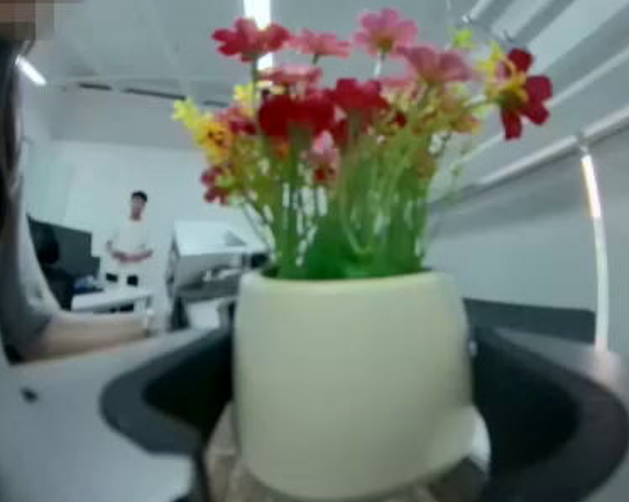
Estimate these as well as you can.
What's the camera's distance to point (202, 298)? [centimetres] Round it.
19 centimetres
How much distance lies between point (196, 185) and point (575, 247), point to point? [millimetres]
3790 millimetres
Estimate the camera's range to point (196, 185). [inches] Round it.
128 inches
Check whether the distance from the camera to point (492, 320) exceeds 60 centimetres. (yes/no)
yes
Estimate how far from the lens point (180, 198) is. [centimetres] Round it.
320 centimetres
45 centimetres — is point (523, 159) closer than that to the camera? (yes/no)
no
